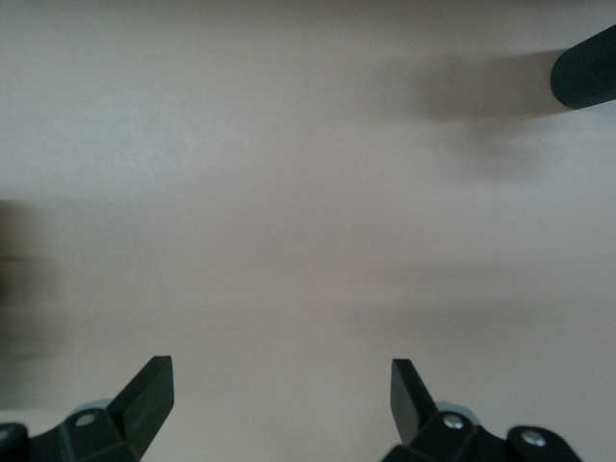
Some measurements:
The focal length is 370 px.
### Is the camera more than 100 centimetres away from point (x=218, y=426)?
Nope

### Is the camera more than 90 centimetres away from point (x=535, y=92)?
Nope

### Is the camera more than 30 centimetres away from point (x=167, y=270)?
Yep

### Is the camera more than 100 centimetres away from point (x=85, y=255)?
Nope

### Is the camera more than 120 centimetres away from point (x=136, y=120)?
Nope

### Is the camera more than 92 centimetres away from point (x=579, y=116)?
Nope

